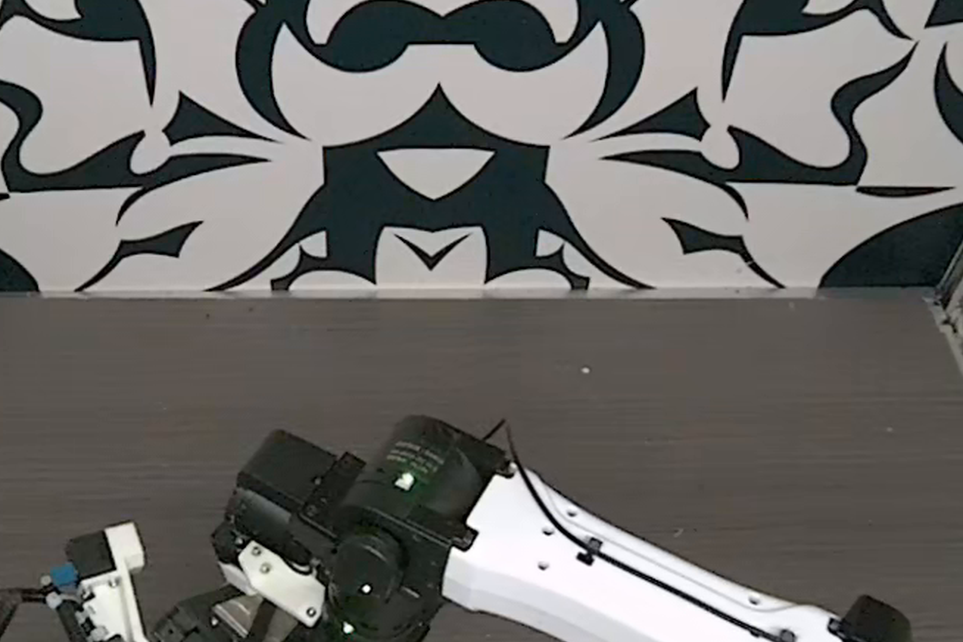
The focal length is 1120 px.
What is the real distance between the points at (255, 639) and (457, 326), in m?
0.56
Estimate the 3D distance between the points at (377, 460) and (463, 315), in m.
0.69
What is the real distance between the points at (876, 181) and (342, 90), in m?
0.57
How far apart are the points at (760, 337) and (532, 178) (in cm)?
31.8
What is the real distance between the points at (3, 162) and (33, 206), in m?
0.06
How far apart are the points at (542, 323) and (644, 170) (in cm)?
20.3
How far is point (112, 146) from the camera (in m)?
1.13
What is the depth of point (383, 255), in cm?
122.5
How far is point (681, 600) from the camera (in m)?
0.52
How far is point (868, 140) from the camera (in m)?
1.13
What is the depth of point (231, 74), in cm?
106.0
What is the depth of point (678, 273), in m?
1.25
